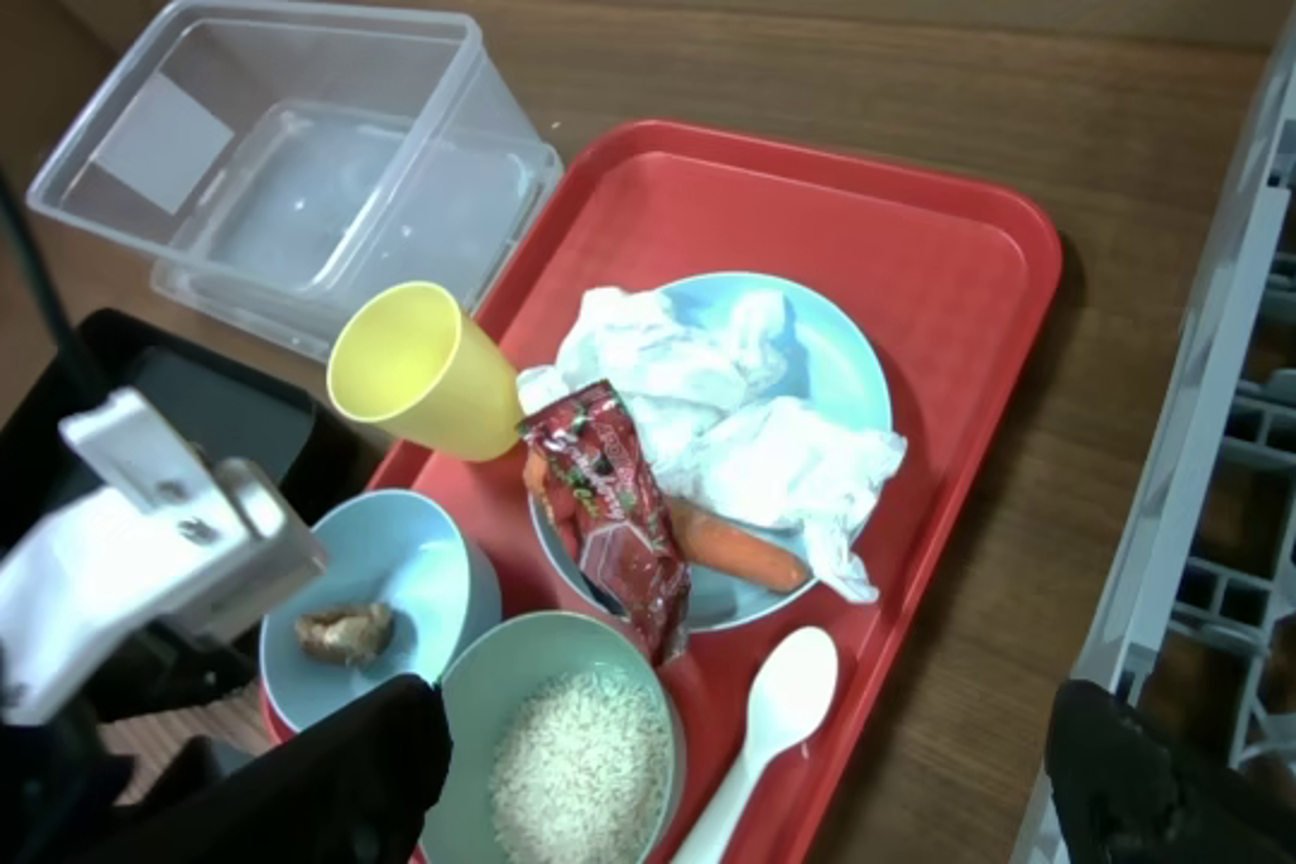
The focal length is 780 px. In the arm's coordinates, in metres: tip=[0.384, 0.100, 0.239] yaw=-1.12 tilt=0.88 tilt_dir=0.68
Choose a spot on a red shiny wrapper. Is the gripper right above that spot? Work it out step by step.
Red shiny wrapper: at (608, 507)
Where the gripper would land: (908, 759)
Error right in the picture ~ -0.123 m
Error up in the picture ~ 0.105 m
Picture right, in the arm's axes = (cos(yaw), sin(yaw)) = (cos(-1.12), sin(-1.12)) = (0.436, -0.900)
Picture up, in the arm's axes = (-sin(yaw), cos(yaw)) = (0.900, 0.436)
Move = error right * picture right + error up * picture up = -0.123 * (0.436, -0.900) + 0.105 * (0.900, 0.436) = (0.041, 0.156) m
New position = tip + move = (0.384, 0.100) + (0.041, 0.156) = (0.425, 0.256) m
Distance to move = sqrt(0.041**2 + 0.156**2) = 0.161 m
Lined up (within 0.02 m)? 0.161 >= 0.02, so no
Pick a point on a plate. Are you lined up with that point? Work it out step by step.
Plate: at (836, 380)
Where the gripper would land: (908, 759)
Error right in the picture ~ -0.020 m
Error up in the picture ~ 0.166 m
Picture right, in the arm's axes = (cos(yaw), sin(yaw)) = (cos(-1.12), sin(-1.12)) = (0.436, -0.900)
Picture up, in the arm's axes = (-sin(yaw), cos(yaw)) = (0.900, 0.436)
Move = error right * picture right + error up * picture up = -0.020 * (0.436, -0.900) + 0.166 * (0.900, 0.436) = (0.141, 0.090) m
New position = tip + move = (0.384, 0.100) + (0.141, 0.090) = (0.525, 0.190) m
Distance to move = sqrt(0.141**2 + 0.090**2) = 0.167 m
Lined up (within 0.02 m)? 0.167 >= 0.02, so no
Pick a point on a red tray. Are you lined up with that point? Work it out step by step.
Red tray: at (922, 248)
Where the gripper would land: (908, 759)
Error right in the picture ~ 0.027 m
Error up in the picture ~ 0.244 m
Picture right, in the arm's axes = (cos(yaw), sin(yaw)) = (cos(-1.12), sin(-1.12)) = (0.436, -0.900)
Picture up, in the arm's axes = (-sin(yaw), cos(yaw)) = (0.900, 0.436)
Move = error right * picture right + error up * picture up = 0.027 * (0.436, -0.900) + 0.244 * (0.900, 0.436) = (0.231, 0.082) m
New position = tip + move = (0.384, 0.100) + (0.231, 0.082) = (0.615, 0.182) m
Distance to move = sqrt(0.231**2 + 0.082**2) = 0.245 m
Lined up (within 0.02 m)? 0.245 >= 0.02, so no
